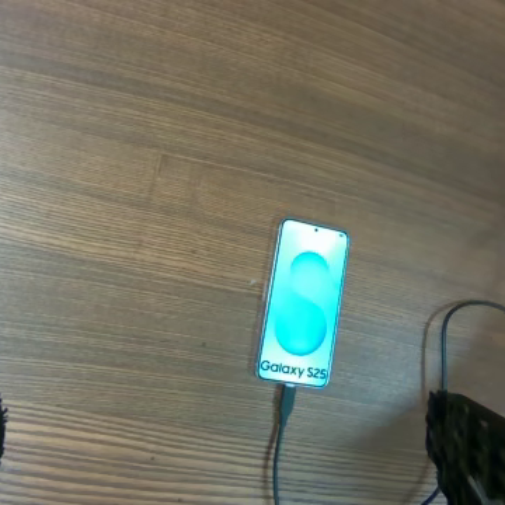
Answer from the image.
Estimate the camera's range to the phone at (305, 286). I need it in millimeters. 417 millimeters
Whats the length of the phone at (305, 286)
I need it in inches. 6 inches
